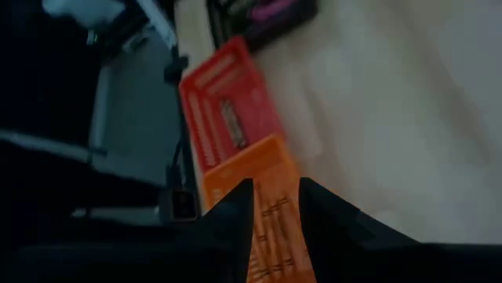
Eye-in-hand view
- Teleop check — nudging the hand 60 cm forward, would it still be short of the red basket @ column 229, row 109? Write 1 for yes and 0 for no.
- 0
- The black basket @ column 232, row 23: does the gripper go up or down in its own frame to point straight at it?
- Up.
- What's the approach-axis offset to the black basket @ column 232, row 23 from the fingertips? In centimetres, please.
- Around 35.7 cm.
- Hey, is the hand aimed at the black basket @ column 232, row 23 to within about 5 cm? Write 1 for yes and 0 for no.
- 0
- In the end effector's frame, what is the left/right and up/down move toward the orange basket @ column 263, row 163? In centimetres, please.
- Right: 0.3 cm and down: 7.7 cm.
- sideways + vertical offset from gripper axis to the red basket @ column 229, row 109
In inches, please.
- Left: 1.7 in and down: 1.2 in.
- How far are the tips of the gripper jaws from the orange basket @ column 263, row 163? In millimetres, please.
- Around 201 mm.
